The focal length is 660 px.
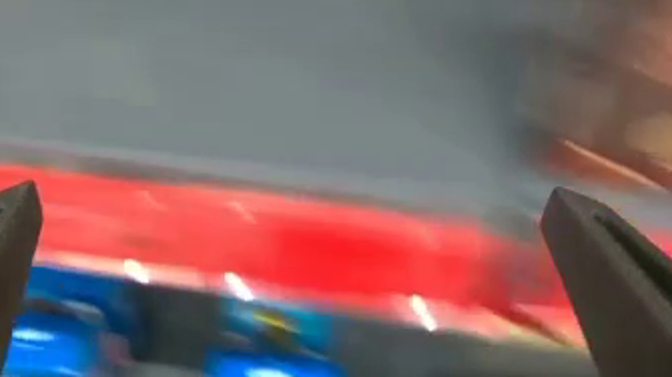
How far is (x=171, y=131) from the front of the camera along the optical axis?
0.271 m

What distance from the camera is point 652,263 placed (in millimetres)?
105

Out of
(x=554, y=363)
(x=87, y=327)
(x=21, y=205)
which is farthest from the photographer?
(x=554, y=363)

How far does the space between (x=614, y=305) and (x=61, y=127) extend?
22.8 centimetres

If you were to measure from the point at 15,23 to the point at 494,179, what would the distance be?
0.231 meters

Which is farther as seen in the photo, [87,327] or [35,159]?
[87,327]

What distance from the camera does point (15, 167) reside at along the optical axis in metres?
0.251

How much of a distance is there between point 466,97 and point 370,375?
371 mm

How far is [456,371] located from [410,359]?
0.044m

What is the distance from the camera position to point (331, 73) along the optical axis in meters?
0.307

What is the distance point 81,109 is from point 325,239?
0.390 feet

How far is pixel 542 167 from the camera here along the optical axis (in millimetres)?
292

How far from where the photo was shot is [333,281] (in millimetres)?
282

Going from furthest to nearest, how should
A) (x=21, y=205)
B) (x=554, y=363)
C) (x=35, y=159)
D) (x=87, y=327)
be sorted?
(x=554, y=363) → (x=87, y=327) → (x=35, y=159) → (x=21, y=205)

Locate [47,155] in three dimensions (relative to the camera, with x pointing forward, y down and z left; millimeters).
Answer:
(255, -14, 119)

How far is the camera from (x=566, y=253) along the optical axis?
0.122m

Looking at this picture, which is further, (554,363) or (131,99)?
(554,363)

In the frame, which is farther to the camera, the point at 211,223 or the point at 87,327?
the point at 87,327

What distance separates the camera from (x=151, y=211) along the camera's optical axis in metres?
0.265

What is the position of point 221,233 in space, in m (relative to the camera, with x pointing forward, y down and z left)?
(0.271, 0.019, 0.049)

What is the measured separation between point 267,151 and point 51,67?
108mm

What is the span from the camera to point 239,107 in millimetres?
285

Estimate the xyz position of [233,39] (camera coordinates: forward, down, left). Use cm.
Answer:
(31.2, -7.1, 5.0)
